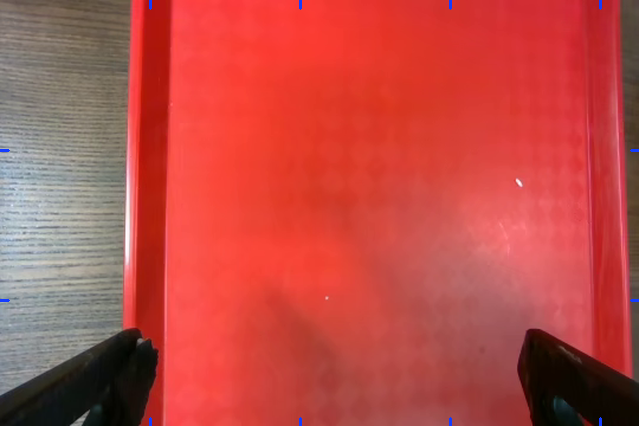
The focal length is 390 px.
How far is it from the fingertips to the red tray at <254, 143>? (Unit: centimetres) ~12.9 centimeters
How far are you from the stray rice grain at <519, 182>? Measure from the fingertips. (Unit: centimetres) ~19.7 centimeters
